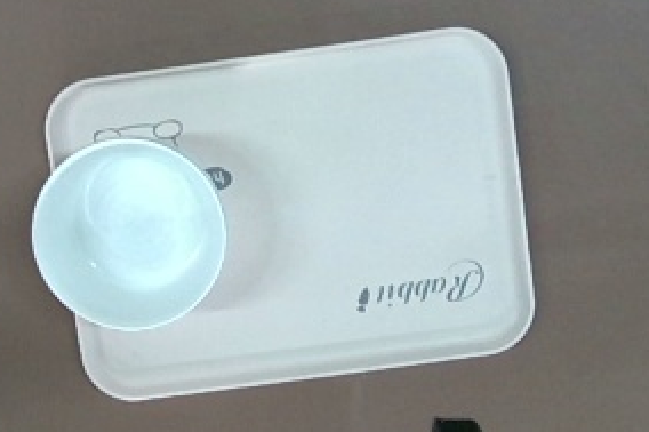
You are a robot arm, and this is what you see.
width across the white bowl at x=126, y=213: 0.117 m
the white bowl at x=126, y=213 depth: 0.578 m
